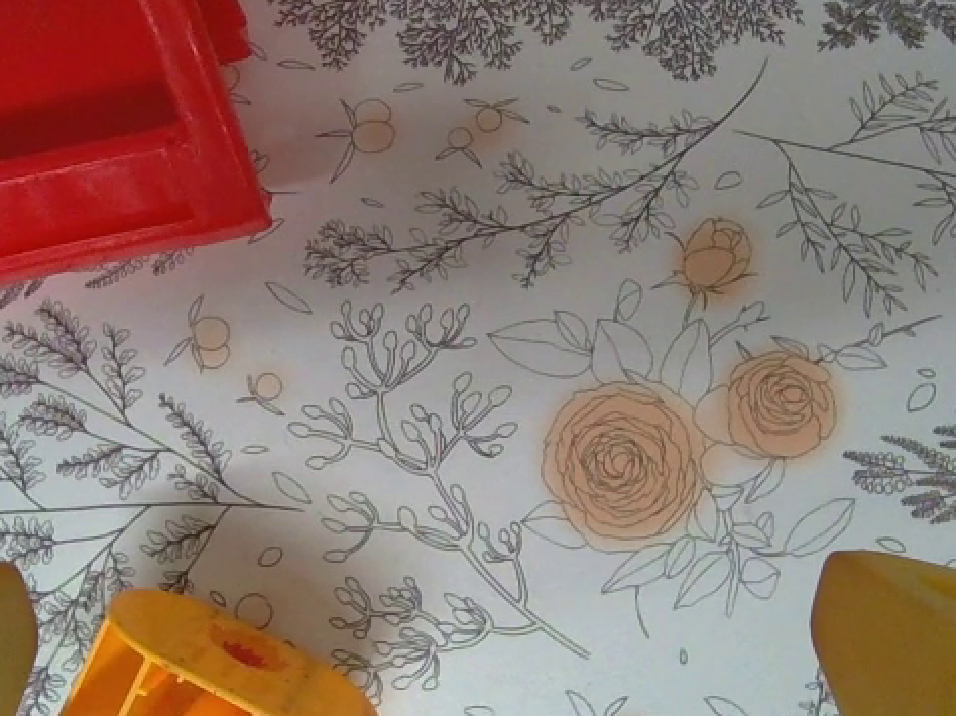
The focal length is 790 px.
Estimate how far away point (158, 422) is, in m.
0.199
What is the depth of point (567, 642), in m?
0.187
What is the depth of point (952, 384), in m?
0.191
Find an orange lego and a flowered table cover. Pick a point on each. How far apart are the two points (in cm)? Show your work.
Orange lego: pixel (188, 698), depth ≈ 16.0 cm
Flowered table cover: pixel (644, 299), depth ≈ 19.8 cm
Gap in the image plane ≈ 13.2 cm
Depth gap = 19.8 − 16.0 = 3.8 cm
Distance = √(gap in the image plane² + depth gap²) = √(13.2² + 3.8²) = 13.7 cm
